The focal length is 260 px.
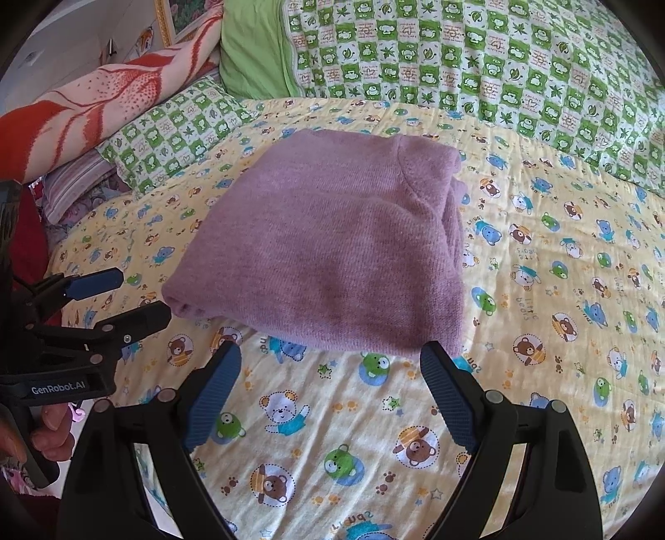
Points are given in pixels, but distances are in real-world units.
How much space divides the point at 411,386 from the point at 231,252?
6.16 inches

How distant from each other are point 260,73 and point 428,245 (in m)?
0.618

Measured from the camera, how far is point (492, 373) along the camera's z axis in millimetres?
152

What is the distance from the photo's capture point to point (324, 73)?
407 mm

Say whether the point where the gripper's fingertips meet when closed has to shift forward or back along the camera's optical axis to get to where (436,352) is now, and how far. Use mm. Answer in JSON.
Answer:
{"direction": "back", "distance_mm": 32}

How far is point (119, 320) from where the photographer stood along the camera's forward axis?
7.7cm

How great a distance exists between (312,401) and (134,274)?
0.912ft

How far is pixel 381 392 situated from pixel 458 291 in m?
0.089

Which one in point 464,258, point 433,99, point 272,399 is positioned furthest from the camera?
point 433,99

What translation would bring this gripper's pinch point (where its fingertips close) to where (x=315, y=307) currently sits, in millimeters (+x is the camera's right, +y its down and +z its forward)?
(-10, -18, 14)

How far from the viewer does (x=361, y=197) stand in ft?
0.601

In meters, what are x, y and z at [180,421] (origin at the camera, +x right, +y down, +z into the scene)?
(-0.046, 0.045, 0.059)

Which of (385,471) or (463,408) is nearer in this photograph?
(463,408)

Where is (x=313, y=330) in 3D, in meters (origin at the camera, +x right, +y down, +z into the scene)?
(-0.010, 0.031, 0.141)

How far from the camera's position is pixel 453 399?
2.98 inches

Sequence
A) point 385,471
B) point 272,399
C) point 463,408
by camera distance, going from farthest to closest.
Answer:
point 272,399
point 385,471
point 463,408

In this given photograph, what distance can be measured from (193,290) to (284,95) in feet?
1.784

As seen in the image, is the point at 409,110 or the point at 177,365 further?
the point at 409,110

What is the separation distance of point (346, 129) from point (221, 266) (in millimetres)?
327

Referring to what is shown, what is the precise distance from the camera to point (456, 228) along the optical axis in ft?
0.552

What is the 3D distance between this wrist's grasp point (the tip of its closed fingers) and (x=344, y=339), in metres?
0.009

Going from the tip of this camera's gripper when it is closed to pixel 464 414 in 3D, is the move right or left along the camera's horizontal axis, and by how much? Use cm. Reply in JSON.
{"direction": "right", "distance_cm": 4.2}

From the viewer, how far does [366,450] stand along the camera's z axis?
5.28 inches

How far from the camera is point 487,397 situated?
0.067 meters

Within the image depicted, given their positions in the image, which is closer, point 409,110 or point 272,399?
point 272,399

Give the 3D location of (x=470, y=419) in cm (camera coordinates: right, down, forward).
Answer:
(4.3, 4.5, 6.2)

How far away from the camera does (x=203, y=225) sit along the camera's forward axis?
19.9 centimetres
